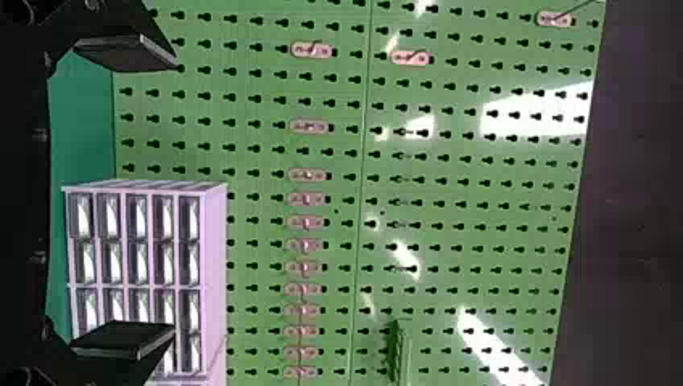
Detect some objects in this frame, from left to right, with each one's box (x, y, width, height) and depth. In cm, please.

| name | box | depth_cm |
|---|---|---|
| pink drawer cabinet | [64, 180, 165, 206] | 56.5 |
| green pegboard | [114, 0, 490, 386] | 73.9 |

